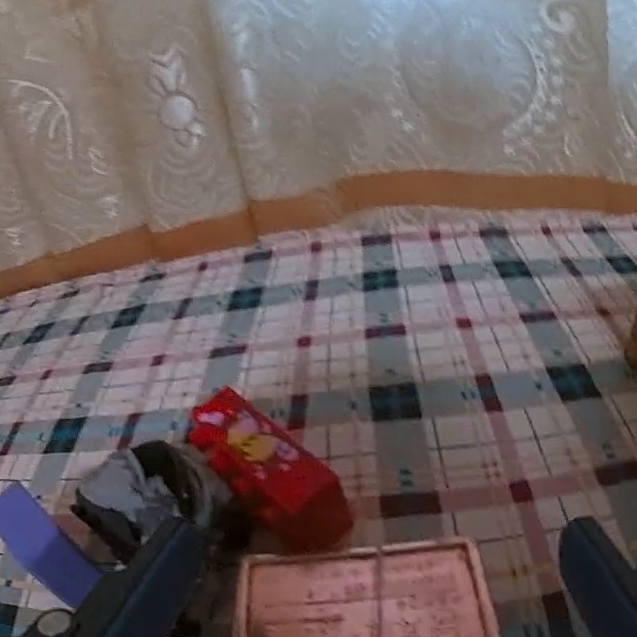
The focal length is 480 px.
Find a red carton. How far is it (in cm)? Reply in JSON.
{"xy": [270, 463], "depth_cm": 14.6}
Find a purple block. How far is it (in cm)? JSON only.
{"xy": [42, 546], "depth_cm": 11.8}
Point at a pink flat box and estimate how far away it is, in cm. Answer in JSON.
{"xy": [364, 612], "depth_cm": 12.4}
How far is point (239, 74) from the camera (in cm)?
25.7
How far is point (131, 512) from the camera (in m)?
0.14
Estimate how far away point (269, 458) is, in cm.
14.7
